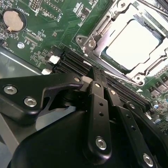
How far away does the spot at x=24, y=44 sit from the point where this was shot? around 16.1 centimetres
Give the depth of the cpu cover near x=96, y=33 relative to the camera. around 13.9 centimetres
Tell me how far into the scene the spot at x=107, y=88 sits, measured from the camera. around 12.8 centimetres
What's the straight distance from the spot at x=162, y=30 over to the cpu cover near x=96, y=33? around 6.6 centimetres
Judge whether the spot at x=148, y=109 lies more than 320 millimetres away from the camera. no
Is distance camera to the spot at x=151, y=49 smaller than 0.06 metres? no
